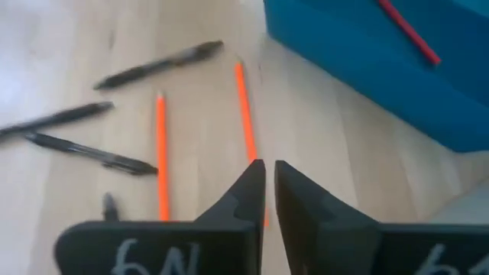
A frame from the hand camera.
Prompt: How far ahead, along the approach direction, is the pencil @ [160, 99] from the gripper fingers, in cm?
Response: 15.1 cm

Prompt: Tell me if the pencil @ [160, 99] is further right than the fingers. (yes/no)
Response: no

